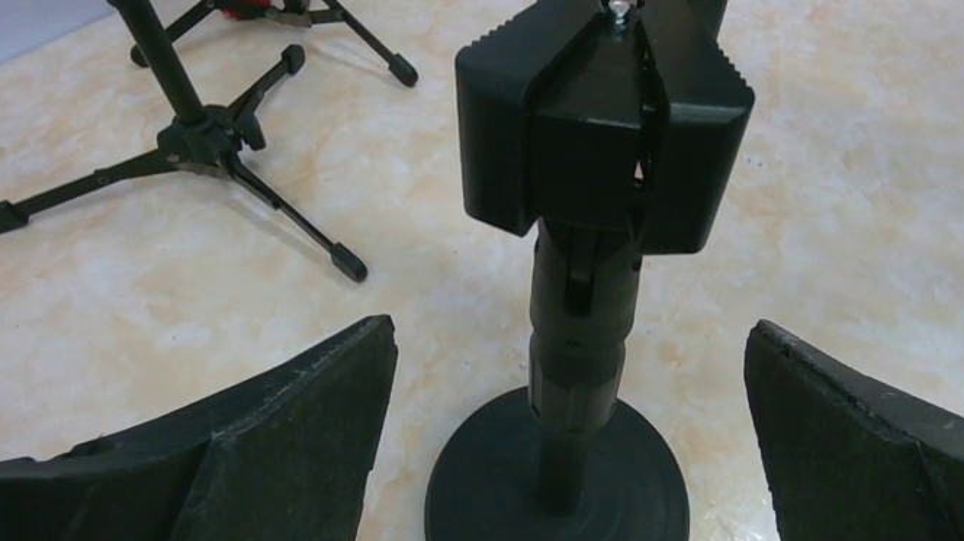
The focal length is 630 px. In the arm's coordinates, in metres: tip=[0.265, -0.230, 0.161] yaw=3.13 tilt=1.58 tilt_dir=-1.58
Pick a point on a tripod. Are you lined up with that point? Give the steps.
Tripod: at (212, 131)
Spot straight below the gripper: (563, 336)
Offset right in the image ≈ -0.191 m
Offset up in the image ≈ 0.190 m
Image right, in the arm's axes = (cos(yaw), sin(yaw)) = (cos(3.13), sin(3.13)) = (-1.000, 0.012)
Image up, in the arm's axes = (-sin(yaw), cos(yaw)) = (-0.012, -1.000)
Move = offset right · image right + offset up · image up = -0.191 · (-1.000, 0.012) + 0.190 · (-0.012, -1.000) = (0.189, -0.192) m
New position = tip + move = (0.265, -0.230) + (0.189, -0.192) = (0.454, -0.422) m
Length of the move = √(0.189² + (-0.192)²) = 0.269 m
Lined up (within 0.02 m)? 0.269 ≥ 0.02, so no
